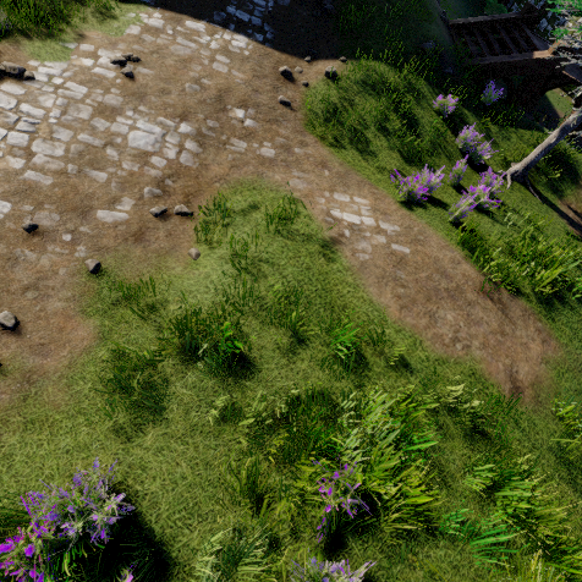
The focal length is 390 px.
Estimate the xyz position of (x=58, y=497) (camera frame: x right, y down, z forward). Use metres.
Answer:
(-1.93, 1.73, 3.55)

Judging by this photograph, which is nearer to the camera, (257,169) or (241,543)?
(241,543)

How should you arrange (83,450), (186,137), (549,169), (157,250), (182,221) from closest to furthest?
(83,450) < (157,250) < (182,221) < (186,137) < (549,169)

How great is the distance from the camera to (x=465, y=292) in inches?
248

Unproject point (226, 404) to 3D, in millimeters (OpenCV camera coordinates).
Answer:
(-713, 1294, 4626)

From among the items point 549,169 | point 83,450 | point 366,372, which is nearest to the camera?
point 83,450

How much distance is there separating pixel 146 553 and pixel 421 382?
11.4ft

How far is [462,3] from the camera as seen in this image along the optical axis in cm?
2146

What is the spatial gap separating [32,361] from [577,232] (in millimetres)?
11825

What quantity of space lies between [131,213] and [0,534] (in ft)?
13.5

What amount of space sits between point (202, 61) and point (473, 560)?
949 cm

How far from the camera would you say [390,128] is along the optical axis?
9059 millimetres

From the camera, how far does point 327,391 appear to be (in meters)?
4.77

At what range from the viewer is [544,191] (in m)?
10.2

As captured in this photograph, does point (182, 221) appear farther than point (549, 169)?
No

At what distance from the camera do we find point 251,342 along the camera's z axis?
5002mm

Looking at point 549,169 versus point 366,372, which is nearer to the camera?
point 366,372

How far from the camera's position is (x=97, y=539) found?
147 inches

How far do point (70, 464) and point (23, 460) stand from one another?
0.42 m

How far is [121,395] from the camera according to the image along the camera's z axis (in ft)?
15.2

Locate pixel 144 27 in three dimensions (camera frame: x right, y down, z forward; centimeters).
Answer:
(-299, -548, 833)

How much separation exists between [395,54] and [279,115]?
4.02 meters

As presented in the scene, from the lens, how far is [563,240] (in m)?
9.14
